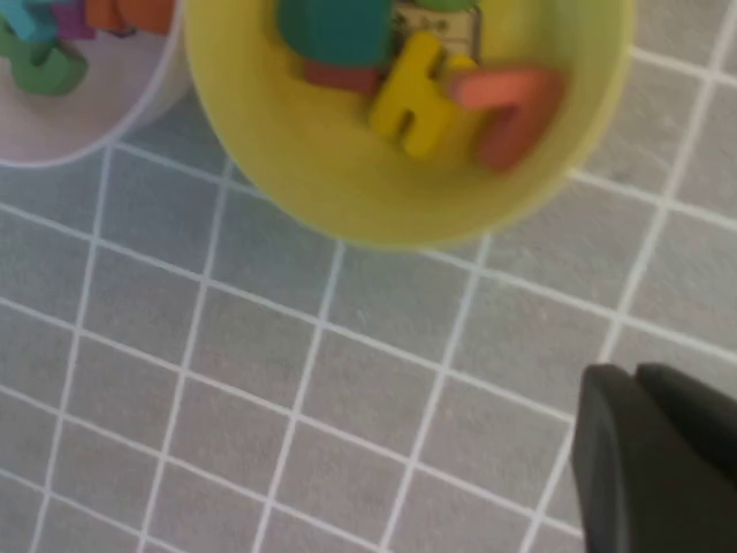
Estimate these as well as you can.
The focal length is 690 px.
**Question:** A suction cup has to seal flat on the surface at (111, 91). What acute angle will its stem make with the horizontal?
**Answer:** 79 deg.

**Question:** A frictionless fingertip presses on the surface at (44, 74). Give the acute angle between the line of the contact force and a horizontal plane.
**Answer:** 80 deg.

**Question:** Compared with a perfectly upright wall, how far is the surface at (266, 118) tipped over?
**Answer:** 10 deg.

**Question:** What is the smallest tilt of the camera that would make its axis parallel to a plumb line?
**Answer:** 18 deg.

